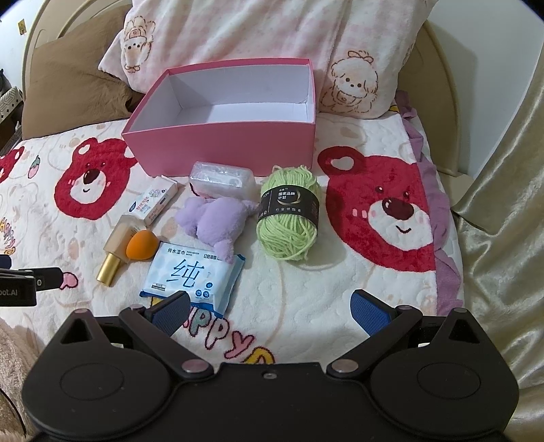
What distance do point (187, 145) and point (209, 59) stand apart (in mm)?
241

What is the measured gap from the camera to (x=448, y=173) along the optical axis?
0.653 meters

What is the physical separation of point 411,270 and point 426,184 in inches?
6.41

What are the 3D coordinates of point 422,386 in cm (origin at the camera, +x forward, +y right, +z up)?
(4.4, 3.6, -3.5)

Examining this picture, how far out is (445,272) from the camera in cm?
28.5

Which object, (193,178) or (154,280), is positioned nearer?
(154,280)

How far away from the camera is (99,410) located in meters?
0.035

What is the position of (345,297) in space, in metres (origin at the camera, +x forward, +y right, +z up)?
(0.293, 0.092, -0.071)

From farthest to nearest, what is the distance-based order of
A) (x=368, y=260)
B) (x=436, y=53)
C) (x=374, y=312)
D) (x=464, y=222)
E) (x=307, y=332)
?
(x=464, y=222) > (x=436, y=53) > (x=368, y=260) > (x=307, y=332) > (x=374, y=312)

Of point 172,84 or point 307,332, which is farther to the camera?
point 172,84

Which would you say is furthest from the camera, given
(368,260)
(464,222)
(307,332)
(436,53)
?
(464,222)

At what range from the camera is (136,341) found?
7.0 cm

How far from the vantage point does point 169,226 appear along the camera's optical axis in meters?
0.358

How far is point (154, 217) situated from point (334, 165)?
11.54 inches

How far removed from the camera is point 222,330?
0.284 metres

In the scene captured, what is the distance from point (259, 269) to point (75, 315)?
0.256m

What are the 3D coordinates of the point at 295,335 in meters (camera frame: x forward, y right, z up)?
(0.277, 0.030, -0.111)

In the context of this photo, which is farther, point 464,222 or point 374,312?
point 464,222

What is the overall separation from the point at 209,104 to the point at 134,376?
538 millimetres

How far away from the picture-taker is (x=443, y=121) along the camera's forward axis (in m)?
0.520

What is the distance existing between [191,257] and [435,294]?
32.3cm

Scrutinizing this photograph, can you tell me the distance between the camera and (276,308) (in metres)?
0.294

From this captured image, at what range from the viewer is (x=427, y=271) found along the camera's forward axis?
29.1 centimetres
